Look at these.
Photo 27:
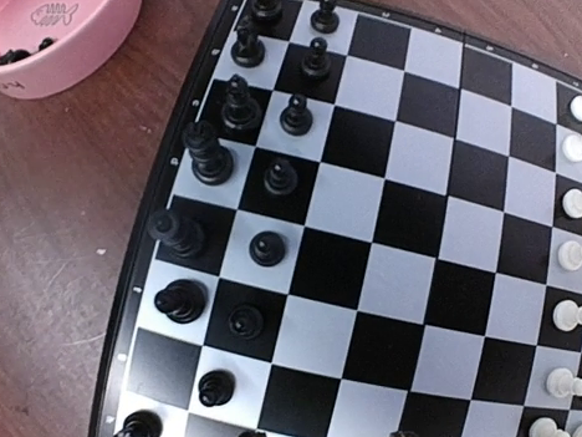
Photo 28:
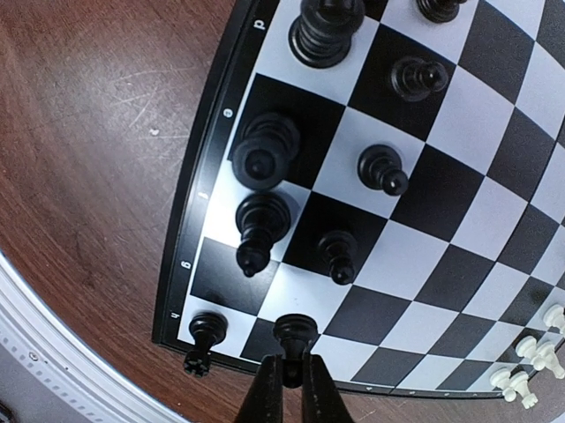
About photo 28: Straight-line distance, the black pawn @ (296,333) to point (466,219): eight centimetres.
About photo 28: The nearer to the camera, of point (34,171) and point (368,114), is point (368,114).
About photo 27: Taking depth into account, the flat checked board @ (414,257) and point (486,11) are eighteen centimetres apart.
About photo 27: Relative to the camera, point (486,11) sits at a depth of twenty-four centimetres.
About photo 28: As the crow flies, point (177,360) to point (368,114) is eighteen centimetres.
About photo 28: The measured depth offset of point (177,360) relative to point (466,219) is six centimetres.
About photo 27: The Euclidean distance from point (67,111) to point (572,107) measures thirty centimetres.
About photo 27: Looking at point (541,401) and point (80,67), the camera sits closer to point (541,401).
